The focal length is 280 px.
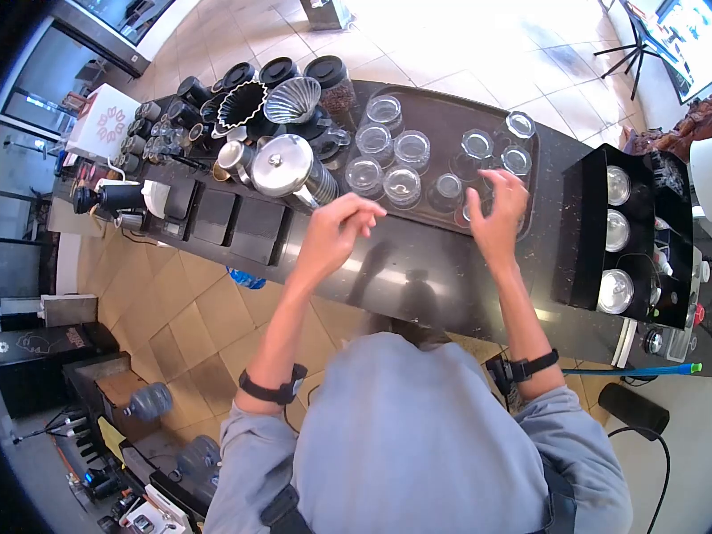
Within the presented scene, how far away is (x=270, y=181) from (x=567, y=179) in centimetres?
72.9

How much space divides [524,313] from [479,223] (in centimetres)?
15.9

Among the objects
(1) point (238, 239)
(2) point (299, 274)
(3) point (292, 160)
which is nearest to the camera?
(2) point (299, 274)

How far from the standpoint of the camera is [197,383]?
1.864m

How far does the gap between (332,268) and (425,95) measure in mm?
566

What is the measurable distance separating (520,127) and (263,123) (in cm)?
60.4

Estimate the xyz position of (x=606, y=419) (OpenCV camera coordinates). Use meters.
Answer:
(1.741, 1.094, 1.081)

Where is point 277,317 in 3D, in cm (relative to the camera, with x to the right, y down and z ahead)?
(-10.3, 6.5, 34.7)

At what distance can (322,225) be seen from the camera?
1.089ft

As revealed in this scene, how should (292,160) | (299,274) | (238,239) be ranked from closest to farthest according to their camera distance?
(299,274), (292,160), (238,239)

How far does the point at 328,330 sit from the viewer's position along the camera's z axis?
59.59 inches

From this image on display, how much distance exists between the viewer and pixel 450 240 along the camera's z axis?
792 millimetres

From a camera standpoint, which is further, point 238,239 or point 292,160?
point 238,239

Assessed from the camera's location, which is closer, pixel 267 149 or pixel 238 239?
pixel 267 149

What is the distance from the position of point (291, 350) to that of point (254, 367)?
6.1 cm

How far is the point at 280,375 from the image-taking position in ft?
1.152

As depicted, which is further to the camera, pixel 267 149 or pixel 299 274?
pixel 267 149

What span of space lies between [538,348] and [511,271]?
0.138 metres

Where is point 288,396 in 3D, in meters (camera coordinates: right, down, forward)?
(-0.106, 0.194, 0.375)

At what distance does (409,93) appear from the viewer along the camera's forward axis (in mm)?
620

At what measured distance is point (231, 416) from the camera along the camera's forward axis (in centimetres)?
31.3

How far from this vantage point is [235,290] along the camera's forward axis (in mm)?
1717

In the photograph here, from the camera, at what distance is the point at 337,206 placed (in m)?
0.341
